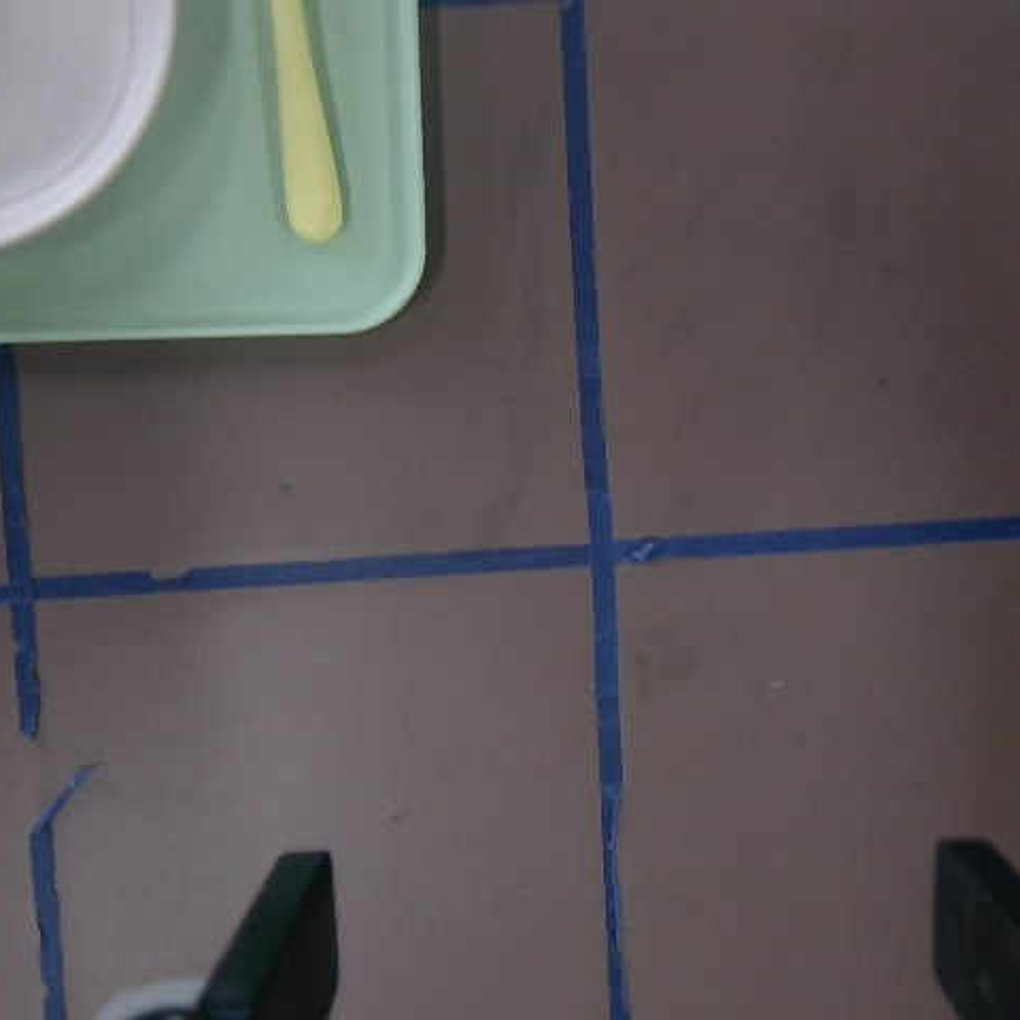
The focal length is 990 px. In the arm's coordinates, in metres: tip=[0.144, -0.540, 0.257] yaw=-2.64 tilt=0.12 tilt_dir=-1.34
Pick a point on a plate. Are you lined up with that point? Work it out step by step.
Plate: at (47, 83)
Going straight down, the gripper lands at: (569, 657)
Error right in the picture ~ -0.208 m
Error up in the picture ~ 0.241 m
Picture right, in the arm's axes = (cos(yaw), sin(yaw)) = (cos(-2.64), sin(-2.64)) = (-0.877, -0.481)
Picture up, in the arm's axes = (-sin(yaw), cos(yaw)) = (0.481, -0.877)
Move = error right * picture right + error up * picture up = -0.208 * (-0.877, -0.481) + 0.241 * (0.481, -0.877) = (0.298, -0.111) m
New position = tip + move = (0.144, -0.540) + (0.298, -0.111) = (0.442, -0.651) m
Length of the move = sqrt(0.298**2 + (-0.111)**2) = 0.318 m
Lined up (within 0.02 m)? 0.318 >= 0.02, so no
